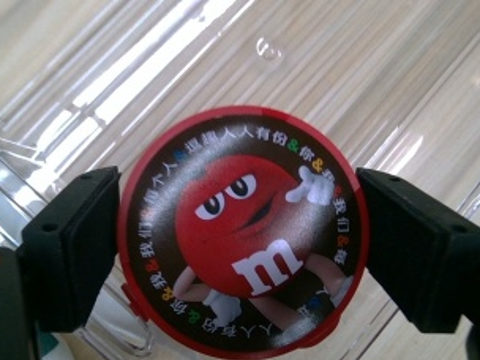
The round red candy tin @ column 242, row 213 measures 55 millimetres across.
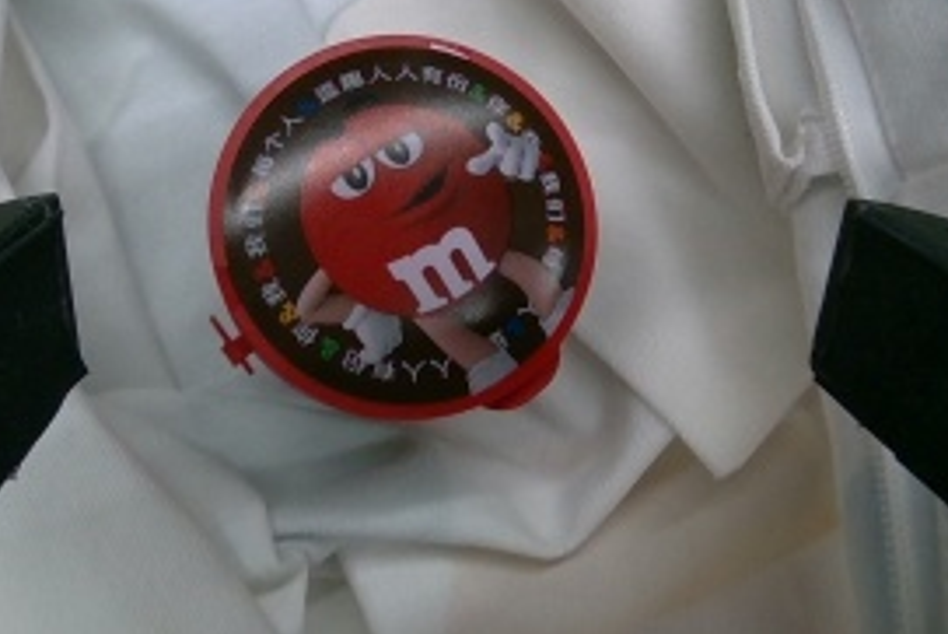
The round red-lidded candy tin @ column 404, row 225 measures 62 millimetres across.
